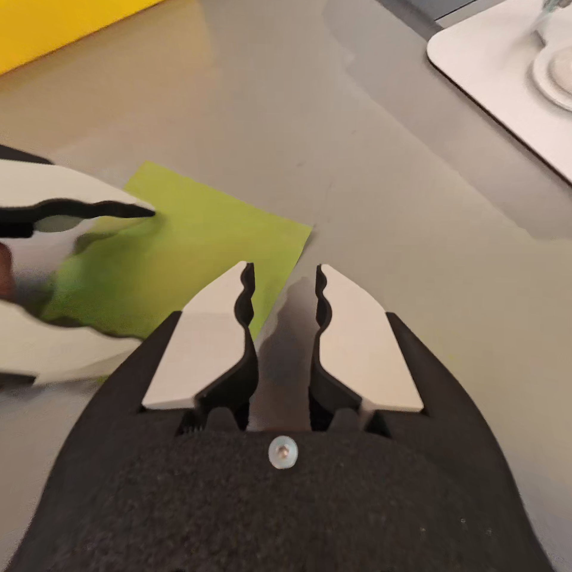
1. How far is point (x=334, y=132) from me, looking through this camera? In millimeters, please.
201 millimeters
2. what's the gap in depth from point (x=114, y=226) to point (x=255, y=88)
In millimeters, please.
36 millimeters
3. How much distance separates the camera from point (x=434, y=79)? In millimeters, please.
213 millimeters
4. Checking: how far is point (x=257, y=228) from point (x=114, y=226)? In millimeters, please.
109 millimeters
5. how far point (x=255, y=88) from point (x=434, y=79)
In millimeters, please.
160 millimeters
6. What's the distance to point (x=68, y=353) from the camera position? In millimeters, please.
112 millimeters
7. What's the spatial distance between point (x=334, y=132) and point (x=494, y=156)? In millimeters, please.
127 millimeters
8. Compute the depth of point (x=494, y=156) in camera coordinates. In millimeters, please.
188 millimeters
